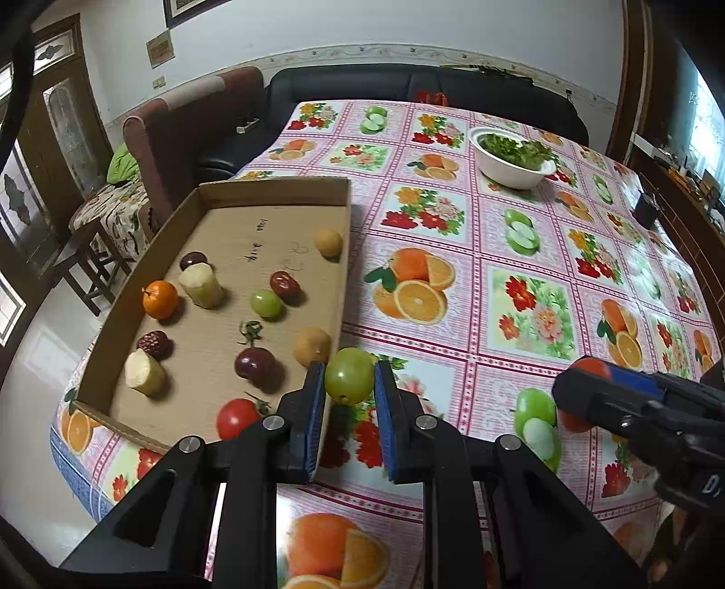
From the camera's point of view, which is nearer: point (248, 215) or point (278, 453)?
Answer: point (278, 453)
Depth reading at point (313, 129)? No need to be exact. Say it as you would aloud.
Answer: forty-six centimetres
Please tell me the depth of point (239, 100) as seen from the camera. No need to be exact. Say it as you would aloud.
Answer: one hundred twenty-three centimetres
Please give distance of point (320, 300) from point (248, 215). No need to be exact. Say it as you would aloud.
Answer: sixteen centimetres
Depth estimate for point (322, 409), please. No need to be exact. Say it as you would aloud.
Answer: ten centimetres
